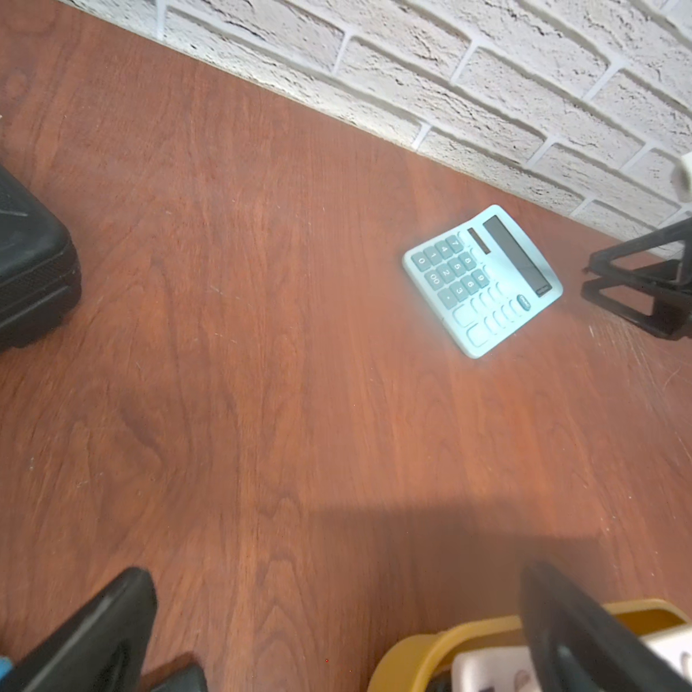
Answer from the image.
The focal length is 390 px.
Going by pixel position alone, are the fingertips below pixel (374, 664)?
No

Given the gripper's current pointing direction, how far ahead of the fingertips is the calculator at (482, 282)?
Approximately 32.5 centimeters

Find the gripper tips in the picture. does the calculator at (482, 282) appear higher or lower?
Higher

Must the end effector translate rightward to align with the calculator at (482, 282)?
Yes

